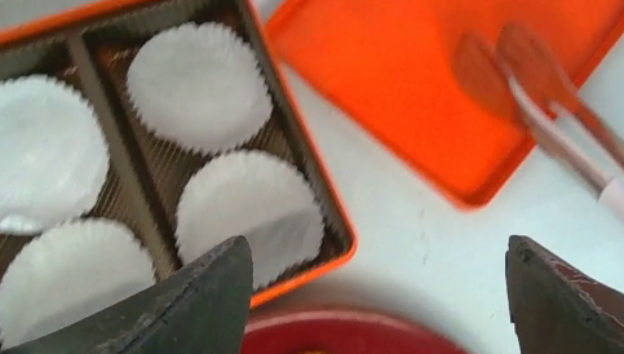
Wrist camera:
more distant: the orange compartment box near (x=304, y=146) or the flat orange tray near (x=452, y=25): the flat orange tray
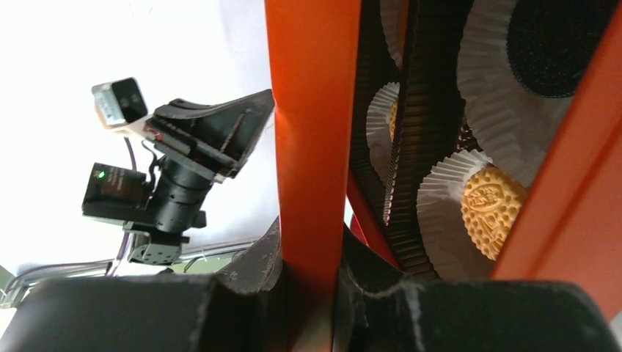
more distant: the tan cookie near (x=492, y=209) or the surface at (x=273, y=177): the surface at (x=273, y=177)
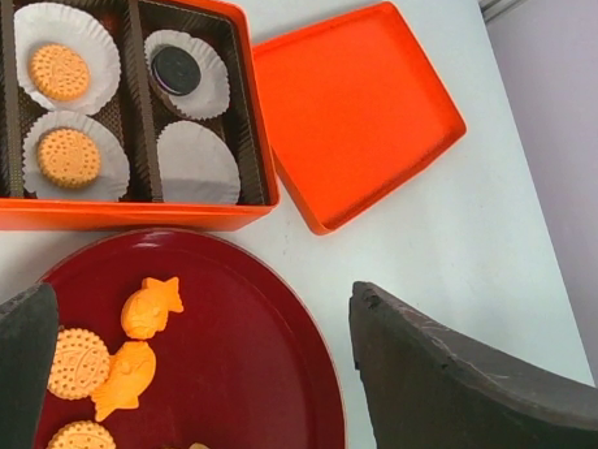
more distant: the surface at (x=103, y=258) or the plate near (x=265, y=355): the plate near (x=265, y=355)
